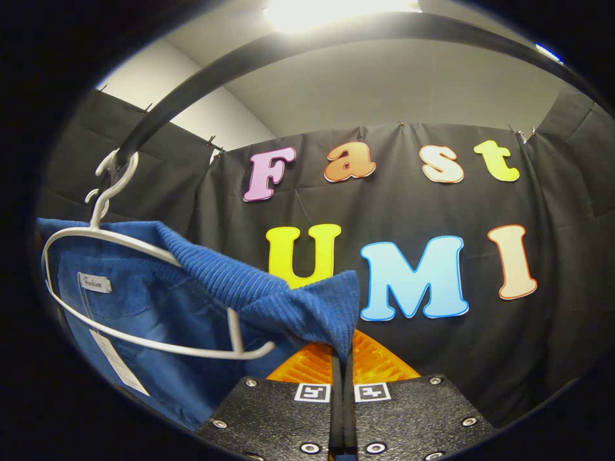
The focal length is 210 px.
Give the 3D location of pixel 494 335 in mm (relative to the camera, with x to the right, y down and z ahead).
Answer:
(591, 401, 369)

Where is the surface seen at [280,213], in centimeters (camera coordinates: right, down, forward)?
(-12.1, -8.4, 89.7)

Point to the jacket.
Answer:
[289, 305]

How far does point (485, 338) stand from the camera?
15.12 inches

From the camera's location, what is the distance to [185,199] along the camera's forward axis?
3.333ft

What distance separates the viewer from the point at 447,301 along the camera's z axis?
0.497m

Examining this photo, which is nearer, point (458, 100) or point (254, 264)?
point (254, 264)

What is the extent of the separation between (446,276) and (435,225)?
208mm

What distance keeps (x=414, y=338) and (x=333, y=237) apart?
49.5cm

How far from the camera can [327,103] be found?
6.607 ft

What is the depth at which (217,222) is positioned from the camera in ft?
3.245

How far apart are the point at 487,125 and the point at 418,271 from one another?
2751 millimetres

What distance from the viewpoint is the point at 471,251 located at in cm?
51.4

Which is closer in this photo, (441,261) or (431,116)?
(441,261)

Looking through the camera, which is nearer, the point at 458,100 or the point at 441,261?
the point at 441,261

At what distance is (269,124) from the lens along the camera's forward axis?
8.252 ft

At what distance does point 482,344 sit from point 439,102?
261.6cm

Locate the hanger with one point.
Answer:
[142, 301]

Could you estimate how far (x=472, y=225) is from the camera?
54.0cm
